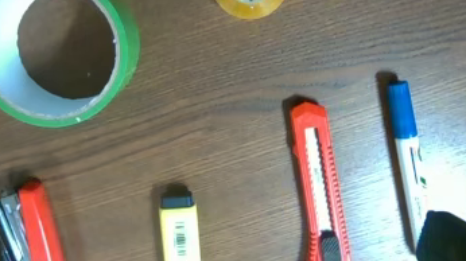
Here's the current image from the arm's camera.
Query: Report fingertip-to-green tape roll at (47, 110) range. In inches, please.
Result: 7.6 inches
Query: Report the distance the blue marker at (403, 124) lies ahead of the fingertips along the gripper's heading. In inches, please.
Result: 7.2 inches
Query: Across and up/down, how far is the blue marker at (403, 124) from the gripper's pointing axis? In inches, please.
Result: Right 5.0 inches / down 3.3 inches
